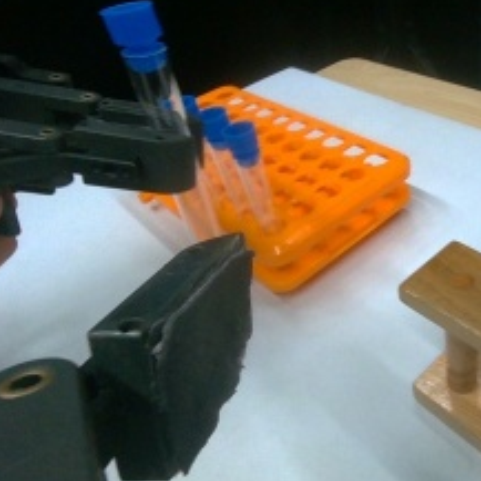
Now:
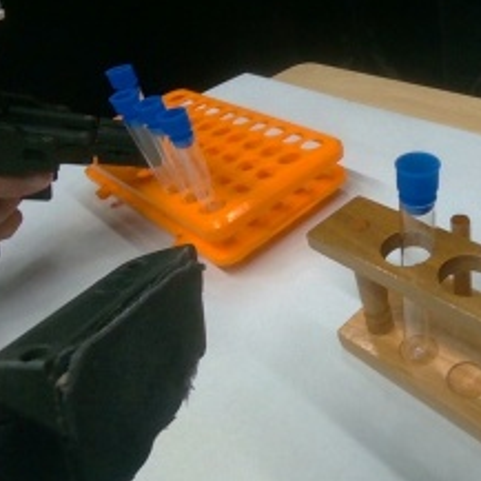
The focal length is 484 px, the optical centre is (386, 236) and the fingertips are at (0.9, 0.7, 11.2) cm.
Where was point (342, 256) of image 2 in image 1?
[444, 320]
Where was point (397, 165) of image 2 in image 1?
out of view
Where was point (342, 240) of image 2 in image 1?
[443, 299]
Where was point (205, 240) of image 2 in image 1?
[263, 265]
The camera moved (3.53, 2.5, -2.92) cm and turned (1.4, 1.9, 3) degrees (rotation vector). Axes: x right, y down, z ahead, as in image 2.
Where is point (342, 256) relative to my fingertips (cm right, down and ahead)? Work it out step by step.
Same point in image 1: (444, 320)
Lens distortion: small
With the camera's turn undone = (444, 320) rotated by (-1.4, -1.9, -3) degrees = (433, 329)
Shift in x = 433 - 342 = 91 px
Pixels from centre = 433 - 386 = 47 px
Depth = (focal length * move right - pixels from centre * move ahead) / shift = (484 * 3.53 - 47 * (-2.92)) / 91 = (1708.52 - (-137.24)) / 91 = 1845.76 / 91 = 20.3 cm
Right of the camera = (x - centre x) * depth / focal length = (342 - 386) * 20.3 / 484 = -1.8 cm
Down from the camera = (y - centre y) * depth / focal length = (256 - 236) * 20.3 / 484 = 0.8 cm
Offset = (right, down, depth) - fingertips = (-1.8, 0.8, 20.3) - (0.9, 0.7, 11.2) = (-2.7, 0.1, 9.1) cm
If I closed now, would that point be between the fingertips? no
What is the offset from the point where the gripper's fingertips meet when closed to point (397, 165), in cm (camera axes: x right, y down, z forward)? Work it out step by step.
Same point in image 1: out of view, so can't triangulate
Depth by eye ~ 17.3 cm
Right of the camera = (x - centre x) * depth / focal length = (397 - 386) * 17.3 / 484 = 0.4 cm
Down from the camera = (y - centre y) * depth / focal length = (165 - 236) * 17.3 / 484 = -2.5 cm
Offset = (right, down, depth) - fingertips = (0.4, -2.5, 17.3) - (0.9, 0.7, 11.2) = (-0.5, -3.2, 6.1) cm
If I closed now, would that point be between the fingertips? no
